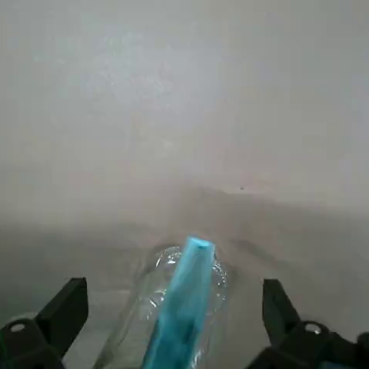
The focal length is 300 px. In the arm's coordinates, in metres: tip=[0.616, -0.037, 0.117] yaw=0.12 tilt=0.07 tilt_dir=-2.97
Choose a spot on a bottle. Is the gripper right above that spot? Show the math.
Bottle: pixel (180, 308)
Where the gripper would land: (195, 227)
Gap right in the picture: about -0.008 m
Gap up in the picture: about -0.049 m
Picture right, in the arm's axes = (cos(yaw), sin(yaw)) = (cos(0.12), sin(0.12)) = (0.993, 0.120)
Picture up, in the arm's axes = (-sin(yaw), cos(yaw)) = (-0.120, 0.993)
Move = gap right * picture right + gap up * picture up = -0.008 * (0.993, 0.120) + (-0.049) * (-0.120, 0.993) = (-0.002, -0.050) m
Target = tip + move = (0.616, -0.037) + (-0.002, -0.050) = (0.614, -0.087) m
Distance to move = sqrt((-0.002)^2 + (-0.050)^2) = 0.050 m
Lined up (within 0.02 m)? 0.050 >= 0.02, so no
